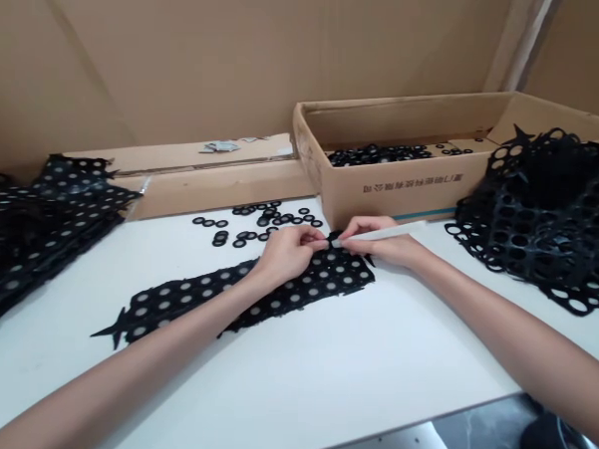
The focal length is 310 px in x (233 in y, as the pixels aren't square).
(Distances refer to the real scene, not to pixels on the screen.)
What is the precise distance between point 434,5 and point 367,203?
49.9cm

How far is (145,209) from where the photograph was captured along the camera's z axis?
0.567 m

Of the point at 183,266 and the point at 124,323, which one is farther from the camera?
the point at 183,266

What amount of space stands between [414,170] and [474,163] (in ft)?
0.286

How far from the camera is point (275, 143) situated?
76.0cm

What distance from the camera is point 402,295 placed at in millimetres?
383

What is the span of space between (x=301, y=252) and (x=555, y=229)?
31.6 centimetres

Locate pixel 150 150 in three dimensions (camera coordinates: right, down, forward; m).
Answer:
(-0.344, -0.233, 0.762)

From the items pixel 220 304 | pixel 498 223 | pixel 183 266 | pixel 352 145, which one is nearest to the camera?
pixel 220 304

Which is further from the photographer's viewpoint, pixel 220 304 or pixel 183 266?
pixel 183 266

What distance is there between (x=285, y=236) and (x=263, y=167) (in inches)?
12.78

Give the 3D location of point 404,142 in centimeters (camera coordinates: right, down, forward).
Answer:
(23.0, -23.8, 63.5)

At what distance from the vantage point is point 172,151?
0.756 meters

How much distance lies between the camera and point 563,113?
477mm

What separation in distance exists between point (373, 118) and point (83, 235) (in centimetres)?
52.8

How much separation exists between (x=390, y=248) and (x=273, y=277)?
137 millimetres

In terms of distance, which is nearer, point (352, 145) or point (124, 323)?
point (124, 323)

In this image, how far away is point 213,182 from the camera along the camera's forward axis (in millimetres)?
620

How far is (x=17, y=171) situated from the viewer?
607 millimetres

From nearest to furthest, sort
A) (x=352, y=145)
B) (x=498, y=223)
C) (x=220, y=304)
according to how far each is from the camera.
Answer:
(x=220, y=304), (x=498, y=223), (x=352, y=145)

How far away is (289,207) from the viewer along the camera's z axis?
54.5 centimetres

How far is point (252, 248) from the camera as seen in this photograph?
1.558ft

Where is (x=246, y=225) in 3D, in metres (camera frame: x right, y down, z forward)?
(-0.080, 0.000, 0.516)
